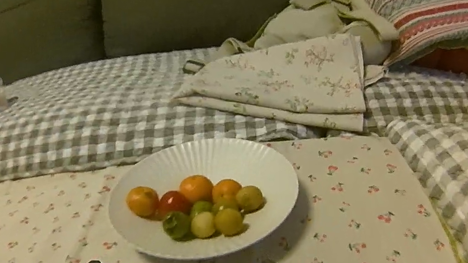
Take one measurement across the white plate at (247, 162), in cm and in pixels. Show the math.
Real size ≈ 21.0 cm
Edge pixels: (109, 215), (298, 183)
Size in the image = sqrt((298 - 109)^2 + (215 - 183)^2) = 192 px
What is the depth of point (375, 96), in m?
0.480
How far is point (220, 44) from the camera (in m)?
0.895
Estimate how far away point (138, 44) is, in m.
0.961
